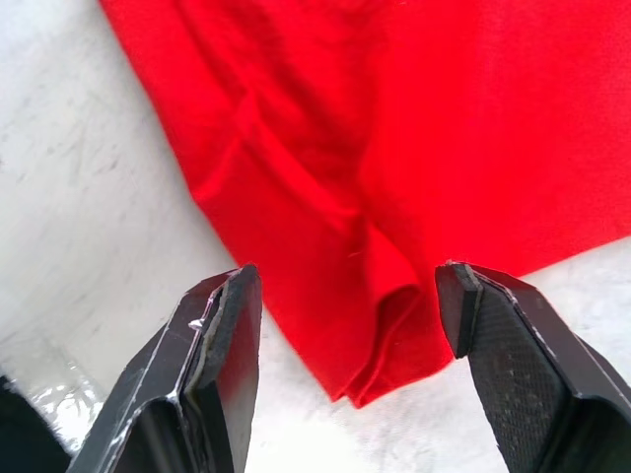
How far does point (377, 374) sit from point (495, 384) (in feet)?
0.185

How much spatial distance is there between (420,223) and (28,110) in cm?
15.9

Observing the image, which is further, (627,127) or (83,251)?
(83,251)

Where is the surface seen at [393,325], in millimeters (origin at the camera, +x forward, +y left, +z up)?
(124, -25, -29)

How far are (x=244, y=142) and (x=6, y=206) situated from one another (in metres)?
0.100

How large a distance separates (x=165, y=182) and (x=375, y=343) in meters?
0.094

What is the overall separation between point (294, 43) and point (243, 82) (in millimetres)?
24

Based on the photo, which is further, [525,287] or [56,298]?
[56,298]

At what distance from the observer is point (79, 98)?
150 mm

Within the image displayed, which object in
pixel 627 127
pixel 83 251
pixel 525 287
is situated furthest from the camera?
pixel 83 251

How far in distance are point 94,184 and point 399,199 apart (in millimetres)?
115

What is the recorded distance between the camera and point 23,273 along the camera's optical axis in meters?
0.148

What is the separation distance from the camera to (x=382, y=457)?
0.125m

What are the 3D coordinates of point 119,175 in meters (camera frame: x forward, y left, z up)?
(0.145, 0.074, 0.023)

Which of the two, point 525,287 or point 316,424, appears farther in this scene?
point 316,424

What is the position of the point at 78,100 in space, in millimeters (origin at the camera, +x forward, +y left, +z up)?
(150, 94, 54)

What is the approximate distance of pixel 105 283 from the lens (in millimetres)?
144

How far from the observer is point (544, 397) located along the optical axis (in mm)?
61

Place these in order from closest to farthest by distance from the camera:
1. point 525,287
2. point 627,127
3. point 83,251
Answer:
point 525,287, point 627,127, point 83,251

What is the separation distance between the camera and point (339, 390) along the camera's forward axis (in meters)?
0.126

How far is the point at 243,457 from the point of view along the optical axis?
70 mm

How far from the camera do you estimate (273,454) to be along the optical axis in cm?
13.0

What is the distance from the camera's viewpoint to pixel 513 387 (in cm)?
6.9
